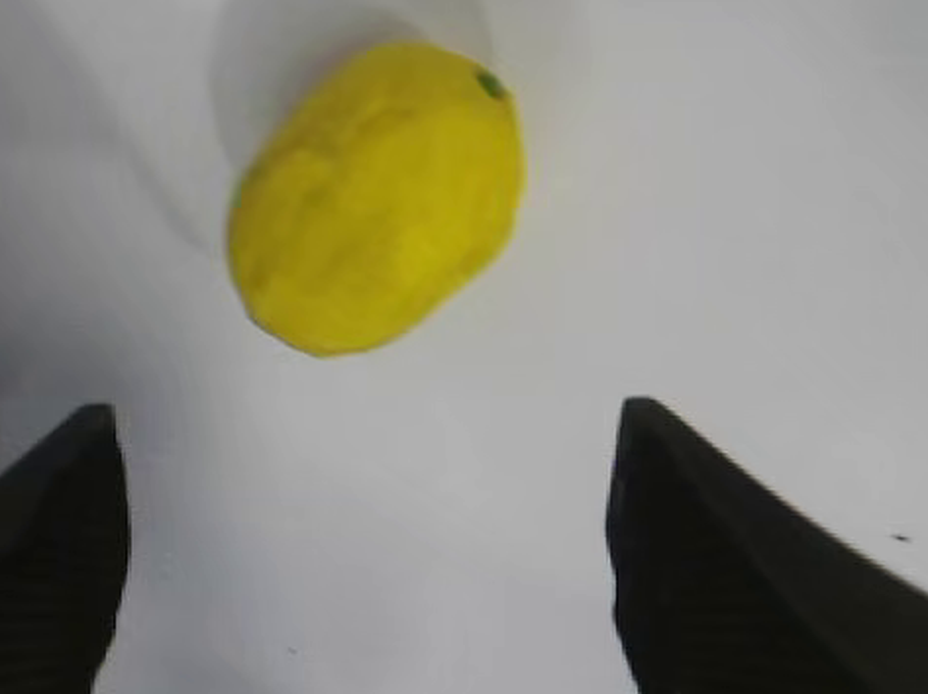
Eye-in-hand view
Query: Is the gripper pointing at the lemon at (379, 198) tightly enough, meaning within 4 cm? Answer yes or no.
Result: yes
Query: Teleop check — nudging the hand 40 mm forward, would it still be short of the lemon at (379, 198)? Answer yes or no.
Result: yes
